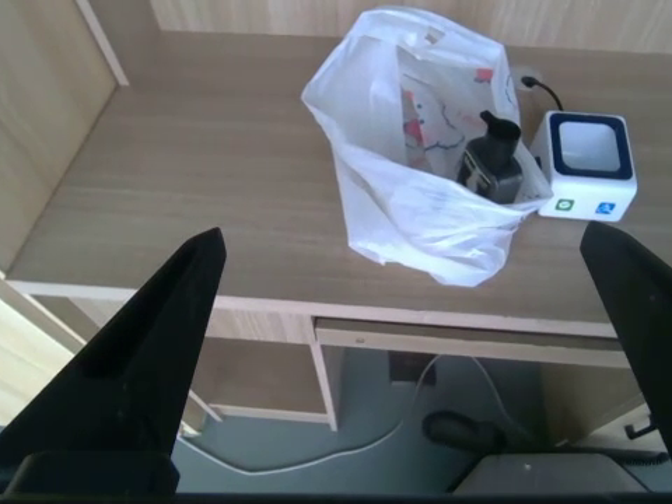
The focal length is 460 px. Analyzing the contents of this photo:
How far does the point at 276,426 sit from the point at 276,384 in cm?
12.3

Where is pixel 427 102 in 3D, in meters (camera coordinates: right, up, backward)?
(0.121, 0.196, -0.620)

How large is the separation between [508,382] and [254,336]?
77.0 cm

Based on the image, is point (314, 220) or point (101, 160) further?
point (101, 160)

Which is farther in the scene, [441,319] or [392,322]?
[392,322]

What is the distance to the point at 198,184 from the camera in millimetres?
575

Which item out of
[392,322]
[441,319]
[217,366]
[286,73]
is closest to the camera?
[441,319]

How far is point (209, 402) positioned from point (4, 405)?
37.9 cm

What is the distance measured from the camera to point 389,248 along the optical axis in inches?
17.89

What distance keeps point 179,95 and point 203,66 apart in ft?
0.24

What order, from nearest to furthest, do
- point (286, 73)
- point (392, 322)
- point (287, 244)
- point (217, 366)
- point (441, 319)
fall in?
point (441, 319) → point (287, 244) → point (392, 322) → point (286, 73) → point (217, 366)

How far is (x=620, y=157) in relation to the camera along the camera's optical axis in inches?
19.85

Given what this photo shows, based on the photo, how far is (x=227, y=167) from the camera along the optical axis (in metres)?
0.59

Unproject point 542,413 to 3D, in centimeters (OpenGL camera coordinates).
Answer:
(48.6, -38.2, -107.7)

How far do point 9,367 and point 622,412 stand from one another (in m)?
0.98

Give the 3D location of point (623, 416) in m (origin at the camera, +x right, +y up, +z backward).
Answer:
(0.489, -0.280, -0.770)

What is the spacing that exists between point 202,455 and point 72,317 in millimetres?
583

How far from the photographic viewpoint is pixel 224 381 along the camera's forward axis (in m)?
1.05

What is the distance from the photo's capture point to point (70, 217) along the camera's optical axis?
1.805 ft

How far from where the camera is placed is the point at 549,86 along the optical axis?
671mm

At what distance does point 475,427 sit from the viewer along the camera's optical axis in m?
1.06

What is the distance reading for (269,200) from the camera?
558 mm

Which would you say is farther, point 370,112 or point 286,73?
point 286,73
